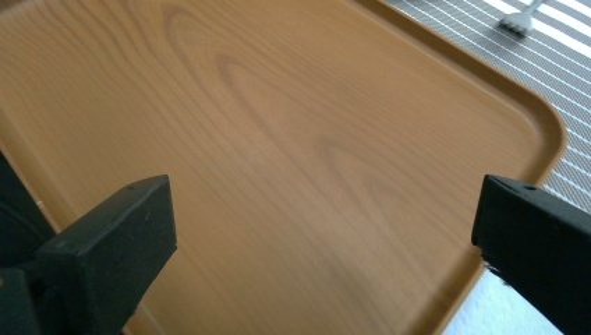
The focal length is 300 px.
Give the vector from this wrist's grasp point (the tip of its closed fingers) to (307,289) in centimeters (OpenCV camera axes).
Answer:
(-0.2, 5.6, 4.3)

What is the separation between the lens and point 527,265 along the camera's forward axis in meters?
0.075

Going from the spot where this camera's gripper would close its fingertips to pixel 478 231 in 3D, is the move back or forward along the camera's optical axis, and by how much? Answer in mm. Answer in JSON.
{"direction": "back", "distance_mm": 22}

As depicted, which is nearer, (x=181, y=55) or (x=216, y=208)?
(x=216, y=208)

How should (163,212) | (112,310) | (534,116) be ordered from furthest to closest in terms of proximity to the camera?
1. (534,116)
2. (163,212)
3. (112,310)

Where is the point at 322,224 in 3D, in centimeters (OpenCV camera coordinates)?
(1.6, 3.2, 17.0)

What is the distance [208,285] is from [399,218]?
11.0 centimetres

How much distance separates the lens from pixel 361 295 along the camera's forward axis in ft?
0.505

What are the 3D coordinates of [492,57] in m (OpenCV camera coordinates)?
(0.151, -0.083, 0.229)

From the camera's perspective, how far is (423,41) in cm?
22.7

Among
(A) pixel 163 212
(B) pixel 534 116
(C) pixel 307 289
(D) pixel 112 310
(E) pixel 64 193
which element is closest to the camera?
(D) pixel 112 310

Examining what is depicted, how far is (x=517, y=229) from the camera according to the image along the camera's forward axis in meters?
0.077

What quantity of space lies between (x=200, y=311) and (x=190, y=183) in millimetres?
71

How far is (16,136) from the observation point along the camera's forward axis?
193mm

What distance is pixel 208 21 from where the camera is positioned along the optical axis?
239 mm

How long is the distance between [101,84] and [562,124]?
305 mm

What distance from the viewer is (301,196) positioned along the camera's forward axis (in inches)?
6.97

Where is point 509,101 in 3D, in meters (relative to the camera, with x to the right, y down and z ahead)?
(0.147, -0.045, 0.206)

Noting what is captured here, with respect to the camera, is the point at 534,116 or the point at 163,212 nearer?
the point at 163,212

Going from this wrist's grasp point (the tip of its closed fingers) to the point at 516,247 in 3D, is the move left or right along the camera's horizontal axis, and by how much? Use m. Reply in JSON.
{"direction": "right", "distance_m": 0.048}

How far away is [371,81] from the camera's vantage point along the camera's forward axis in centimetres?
21.4

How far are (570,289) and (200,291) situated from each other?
145mm

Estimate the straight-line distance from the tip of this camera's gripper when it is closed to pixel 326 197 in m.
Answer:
0.066

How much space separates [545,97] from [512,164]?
0.231 feet

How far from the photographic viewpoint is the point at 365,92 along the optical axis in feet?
0.688

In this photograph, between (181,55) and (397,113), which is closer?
(397,113)

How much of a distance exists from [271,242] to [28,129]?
0.579 ft
